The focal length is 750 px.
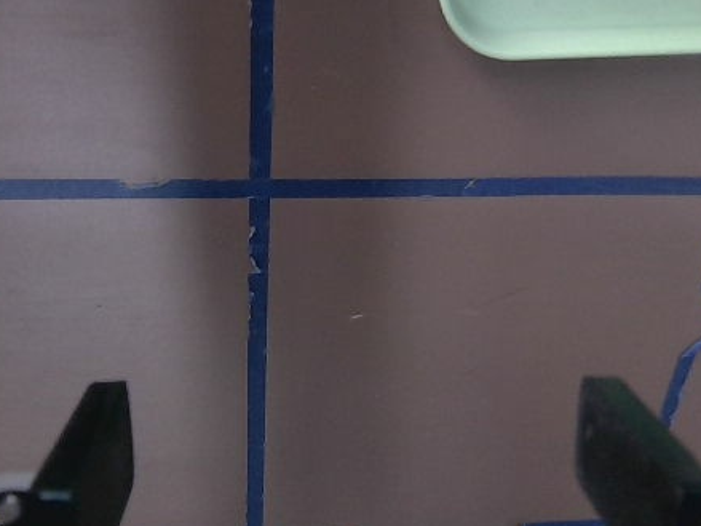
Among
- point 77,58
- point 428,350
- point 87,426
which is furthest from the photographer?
point 428,350

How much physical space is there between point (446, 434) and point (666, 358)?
129mm

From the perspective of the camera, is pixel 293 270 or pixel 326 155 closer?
pixel 326 155

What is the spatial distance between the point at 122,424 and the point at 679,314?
0.354 meters

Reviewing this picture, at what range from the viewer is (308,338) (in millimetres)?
390

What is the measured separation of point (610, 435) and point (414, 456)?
0.320 meters

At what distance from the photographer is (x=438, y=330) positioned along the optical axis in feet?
1.309

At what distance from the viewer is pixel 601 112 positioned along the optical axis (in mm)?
348

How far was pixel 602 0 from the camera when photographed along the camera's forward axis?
1.048 ft

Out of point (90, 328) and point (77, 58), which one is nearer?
point (77, 58)

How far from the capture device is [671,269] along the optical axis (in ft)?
1.311

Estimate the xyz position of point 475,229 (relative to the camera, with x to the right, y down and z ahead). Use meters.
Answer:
(0.061, -0.017, 0.370)

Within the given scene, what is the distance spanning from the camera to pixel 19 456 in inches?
15.81

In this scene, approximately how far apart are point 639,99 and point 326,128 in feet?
0.474

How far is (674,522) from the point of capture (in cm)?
11.2

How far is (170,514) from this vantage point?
0.440 metres

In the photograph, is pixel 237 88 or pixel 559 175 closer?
pixel 237 88

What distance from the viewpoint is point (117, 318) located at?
367 mm

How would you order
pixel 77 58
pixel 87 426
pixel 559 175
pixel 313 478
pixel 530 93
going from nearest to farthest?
pixel 87 426
pixel 77 58
pixel 530 93
pixel 559 175
pixel 313 478

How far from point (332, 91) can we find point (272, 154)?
0.039 meters

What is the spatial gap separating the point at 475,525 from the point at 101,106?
33.8 centimetres

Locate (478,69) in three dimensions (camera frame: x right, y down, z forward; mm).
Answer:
(56, -85, 329)

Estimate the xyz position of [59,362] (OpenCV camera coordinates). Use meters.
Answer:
(-0.148, 0.050, 0.374)
